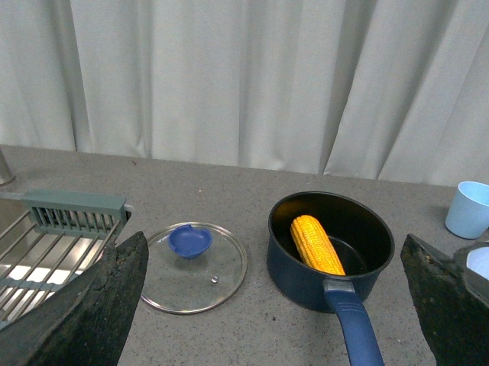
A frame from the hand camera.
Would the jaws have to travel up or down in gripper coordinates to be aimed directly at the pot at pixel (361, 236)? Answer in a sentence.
In gripper coordinates, the vertical direction toward the pot at pixel (361, 236) is down.
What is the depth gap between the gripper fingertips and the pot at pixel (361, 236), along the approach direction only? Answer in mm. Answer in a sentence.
The axial distance from the jaws to the pot is 298 millimeters.
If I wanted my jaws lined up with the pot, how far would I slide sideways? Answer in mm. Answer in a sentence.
The horizontal offset in the image from the tool tip to the pot is 174 millimeters right.
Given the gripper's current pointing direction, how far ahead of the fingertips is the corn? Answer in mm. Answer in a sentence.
Along where the gripper points, the separation between its tips and the corn is 245 millimeters.
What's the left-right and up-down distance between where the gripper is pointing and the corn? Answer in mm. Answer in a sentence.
The planar move that aligns the end effector with the corn is 88 millimeters right and 216 millimeters down.
